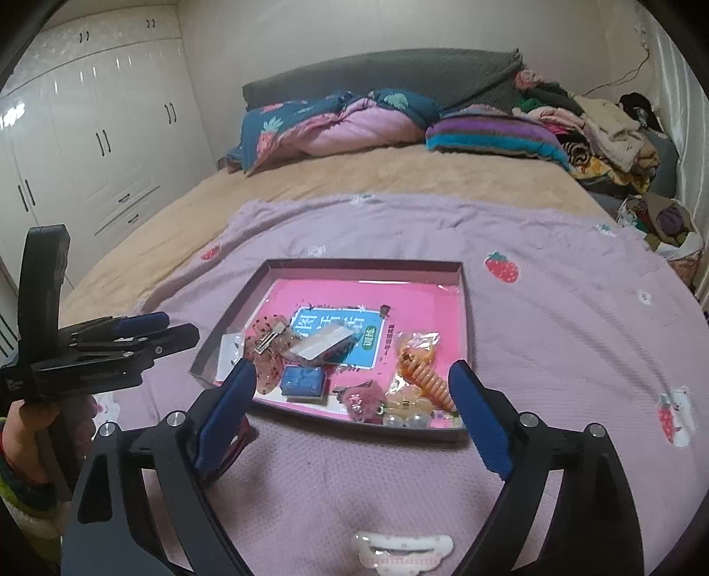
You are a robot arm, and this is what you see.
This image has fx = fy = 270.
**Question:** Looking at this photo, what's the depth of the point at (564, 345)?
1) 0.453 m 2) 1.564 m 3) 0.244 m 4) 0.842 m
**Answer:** 3) 0.244 m

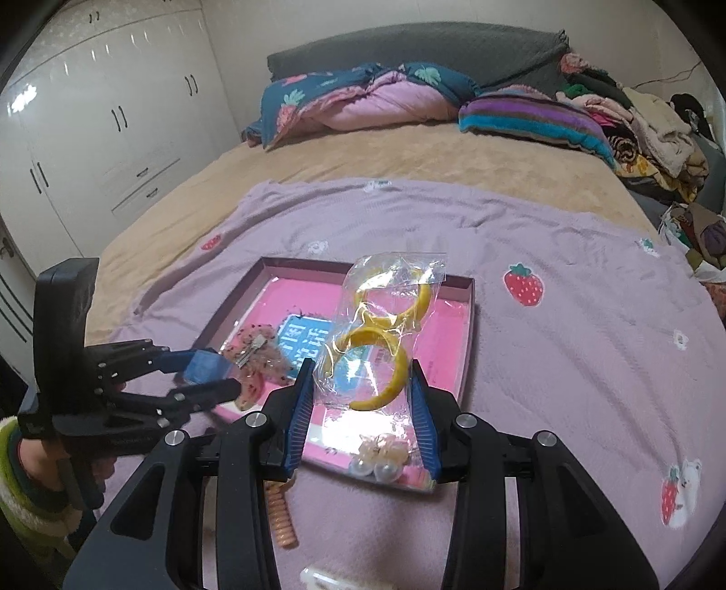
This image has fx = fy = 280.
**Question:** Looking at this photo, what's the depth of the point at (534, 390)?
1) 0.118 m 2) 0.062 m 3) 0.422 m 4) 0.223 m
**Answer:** 4) 0.223 m

